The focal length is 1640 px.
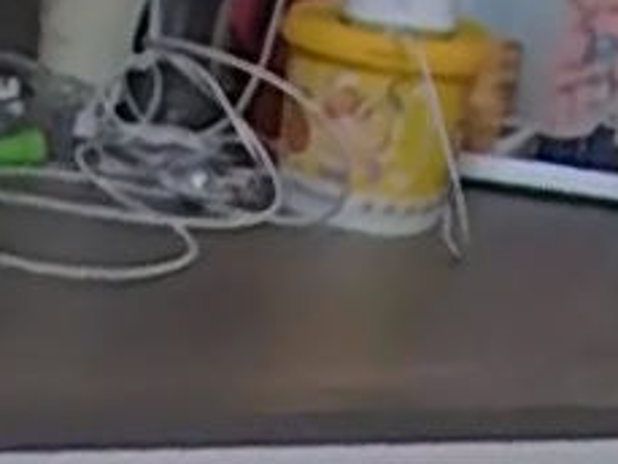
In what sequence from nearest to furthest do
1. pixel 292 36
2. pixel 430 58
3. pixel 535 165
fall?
pixel 430 58 → pixel 292 36 → pixel 535 165

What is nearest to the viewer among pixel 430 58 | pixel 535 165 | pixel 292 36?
pixel 430 58

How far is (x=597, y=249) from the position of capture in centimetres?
125.7

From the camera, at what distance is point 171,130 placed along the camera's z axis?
48.37 inches

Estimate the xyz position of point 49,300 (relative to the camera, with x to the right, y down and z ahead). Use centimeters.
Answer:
(-13.6, 3.6, 85.6)

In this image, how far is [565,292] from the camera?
1256mm

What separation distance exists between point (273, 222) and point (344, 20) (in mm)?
140

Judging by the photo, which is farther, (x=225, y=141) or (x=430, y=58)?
(x=225, y=141)

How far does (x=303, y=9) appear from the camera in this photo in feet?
3.705

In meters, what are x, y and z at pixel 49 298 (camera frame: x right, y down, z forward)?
(-0.136, 0.035, 0.859)

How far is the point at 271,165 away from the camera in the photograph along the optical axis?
3.747ft

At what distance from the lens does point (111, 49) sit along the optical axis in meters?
1.233

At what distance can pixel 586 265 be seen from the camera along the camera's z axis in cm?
125.8

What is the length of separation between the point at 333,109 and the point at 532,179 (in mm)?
233

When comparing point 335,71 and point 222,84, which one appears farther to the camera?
point 222,84

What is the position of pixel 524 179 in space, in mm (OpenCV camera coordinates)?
(157, -39, 1225)

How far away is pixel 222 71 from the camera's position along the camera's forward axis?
3.987 feet

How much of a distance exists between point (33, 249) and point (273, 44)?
1.092 ft

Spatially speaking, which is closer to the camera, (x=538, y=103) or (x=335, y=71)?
(x=335, y=71)

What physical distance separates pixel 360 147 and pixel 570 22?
10.21 inches

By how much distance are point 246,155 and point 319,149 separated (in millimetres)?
116

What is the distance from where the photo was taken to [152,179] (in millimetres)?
1073

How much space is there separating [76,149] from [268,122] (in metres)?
0.139
